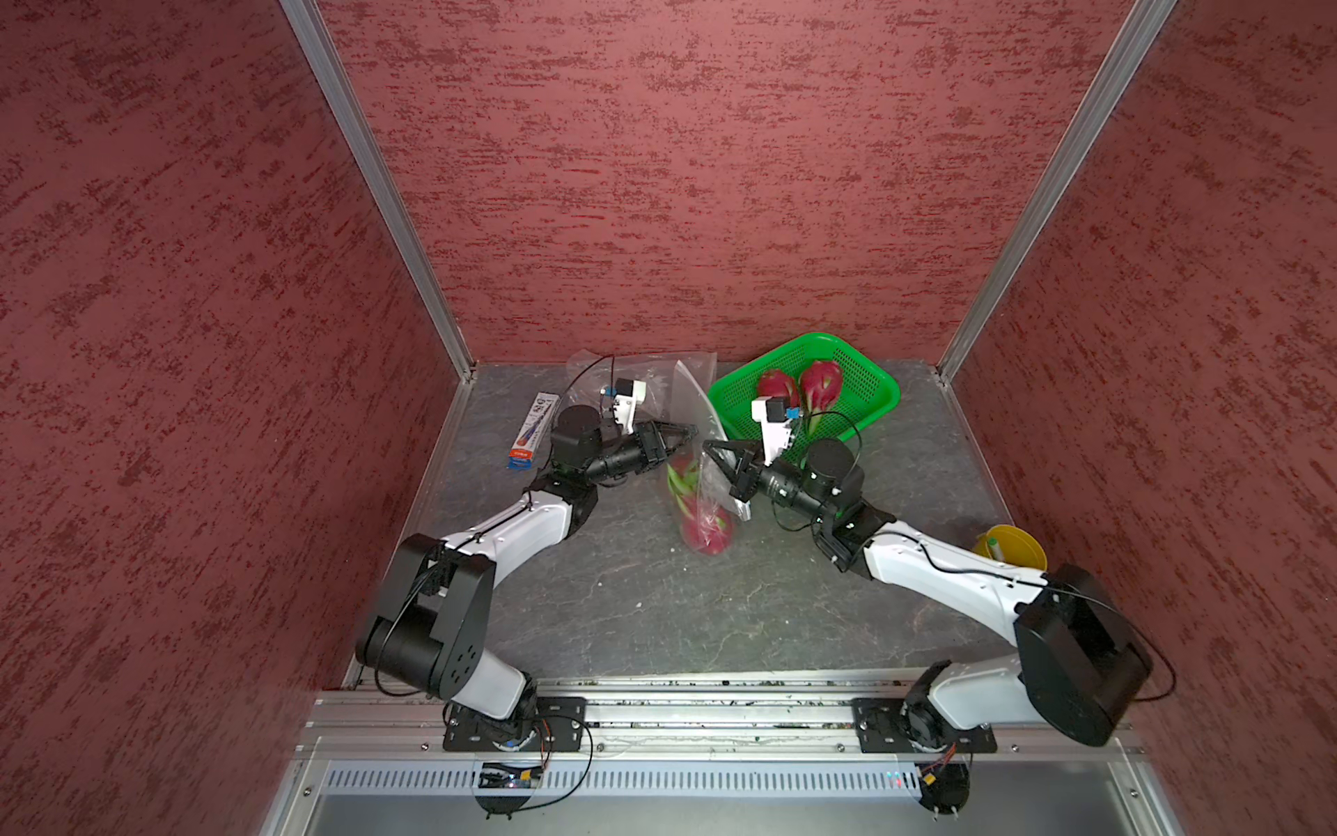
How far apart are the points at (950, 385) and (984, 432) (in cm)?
17.4
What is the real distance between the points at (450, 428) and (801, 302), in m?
0.85
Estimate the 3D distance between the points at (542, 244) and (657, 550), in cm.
63.9
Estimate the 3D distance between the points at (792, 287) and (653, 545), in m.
0.61
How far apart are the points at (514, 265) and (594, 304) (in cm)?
18.3
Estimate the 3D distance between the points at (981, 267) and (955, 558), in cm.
77.2
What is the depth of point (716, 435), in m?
0.74
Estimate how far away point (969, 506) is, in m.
1.00
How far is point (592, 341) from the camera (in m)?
1.23
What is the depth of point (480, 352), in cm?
124.7
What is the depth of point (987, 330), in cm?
112.5
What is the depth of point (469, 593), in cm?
45.0
